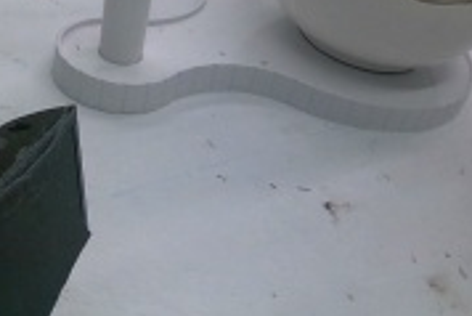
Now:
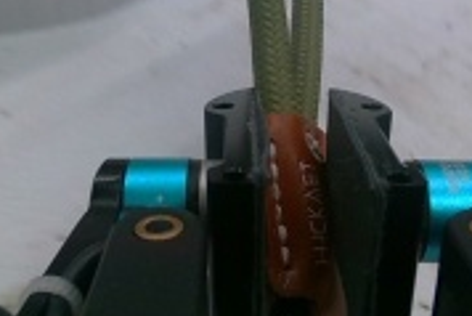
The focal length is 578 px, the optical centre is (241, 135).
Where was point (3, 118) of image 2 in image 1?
[387, 179]
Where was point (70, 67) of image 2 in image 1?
[413, 158]
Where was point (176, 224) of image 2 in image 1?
on the gripper
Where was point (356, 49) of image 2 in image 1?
out of view
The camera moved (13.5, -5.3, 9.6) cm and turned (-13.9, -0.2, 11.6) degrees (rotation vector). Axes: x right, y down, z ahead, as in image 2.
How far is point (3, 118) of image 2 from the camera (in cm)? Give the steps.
Same point in image 1: (387, 179)
Lens distortion: small
With the camera's turn undone = (387, 179) rotated by (13.9, 0.2, -11.6) degrees = (383, 7)
Disparity in x = 383 - 3 = 380 px
Pixels from centre = 383 - 241 = 142 px
Depth = (focal length · move right - pixels from centre · move ahead) / disparity = (578 · 13.5 - 142 · 9.6) / 380 = (7803 - 1363.2) / 380 = 6439.8 / 380 = 16.9 cm
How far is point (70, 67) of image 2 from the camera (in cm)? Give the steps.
Same point in image 1: (413, 158)
Lens distortion: small
With the camera's turn undone = (413, 158) rotated by (13.9, 0.2, -11.6) degrees = (407, -20)
Disparity in x = 407 - 70 = 337 px
Pixels from centre = 407 - 241 = 166 px
Depth = (focal length · move right - pixels from centre · move ahead) / disparity = (578 · 13.5 - 166 · 9.6) / 337 = (7803 - 1593.6) / 337 = 6209.4 / 337 = 18.4 cm
